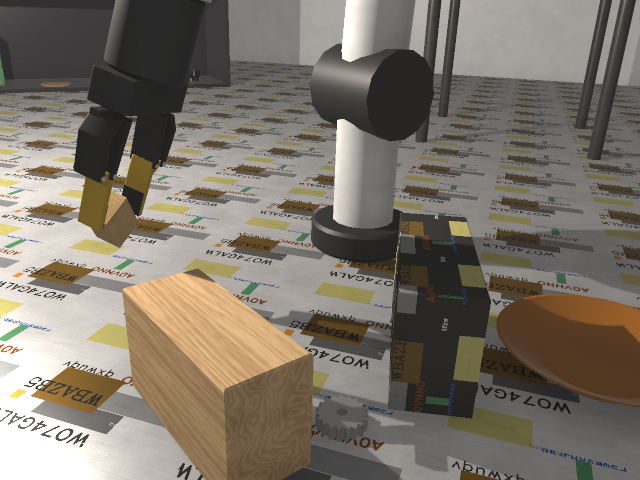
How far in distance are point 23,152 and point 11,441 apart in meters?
0.895

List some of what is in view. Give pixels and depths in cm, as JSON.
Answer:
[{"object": "block", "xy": [220, 378], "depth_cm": 32.5}]

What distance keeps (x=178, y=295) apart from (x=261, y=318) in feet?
0.231

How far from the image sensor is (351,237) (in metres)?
0.685

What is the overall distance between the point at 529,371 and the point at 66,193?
74.5 cm

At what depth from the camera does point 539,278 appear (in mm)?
669

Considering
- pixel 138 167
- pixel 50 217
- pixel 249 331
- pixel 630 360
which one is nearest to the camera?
pixel 249 331

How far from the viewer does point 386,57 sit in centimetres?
60.9

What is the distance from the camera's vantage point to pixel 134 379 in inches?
17.71

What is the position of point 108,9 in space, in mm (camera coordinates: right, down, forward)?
(-794, -865, 2127)

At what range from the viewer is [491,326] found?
56.3cm

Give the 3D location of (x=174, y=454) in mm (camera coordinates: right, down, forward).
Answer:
(-100, 148, 390)

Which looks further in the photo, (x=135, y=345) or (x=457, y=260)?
(x=457, y=260)

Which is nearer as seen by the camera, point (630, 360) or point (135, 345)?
point (135, 345)

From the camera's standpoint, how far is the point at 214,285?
0.432m

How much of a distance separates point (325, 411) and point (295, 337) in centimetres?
12.2

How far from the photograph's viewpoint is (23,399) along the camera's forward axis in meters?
0.439

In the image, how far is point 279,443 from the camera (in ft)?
1.174
